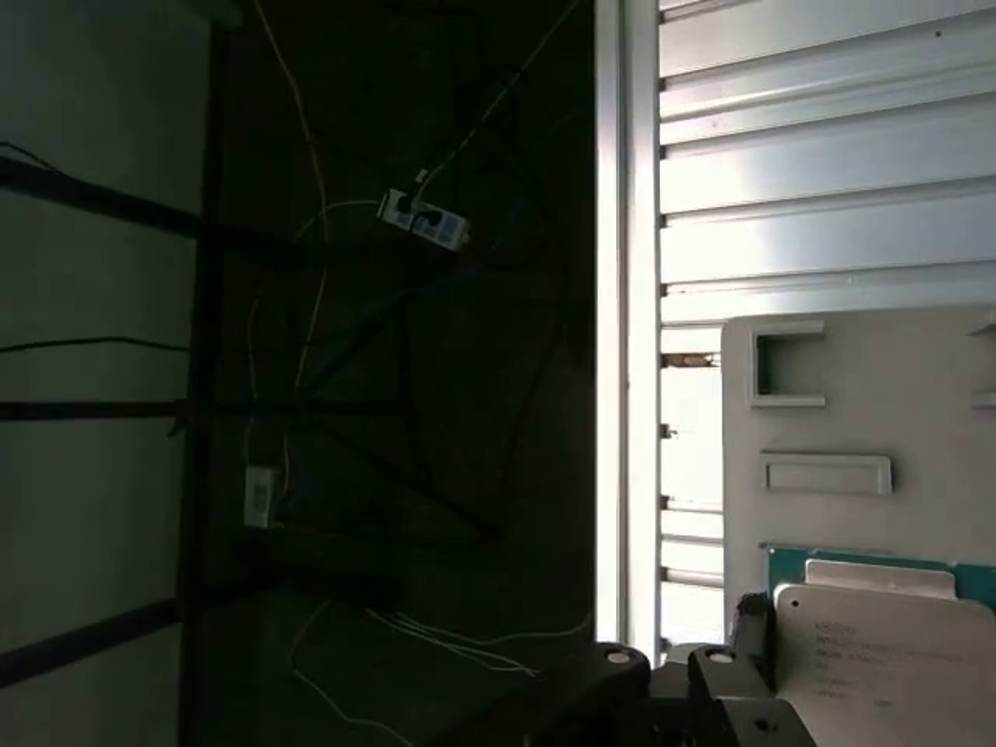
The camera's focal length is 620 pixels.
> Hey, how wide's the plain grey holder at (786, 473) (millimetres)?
Approx. 19 millimetres.
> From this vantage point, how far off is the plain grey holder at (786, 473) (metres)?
Approx. 0.294 metres.
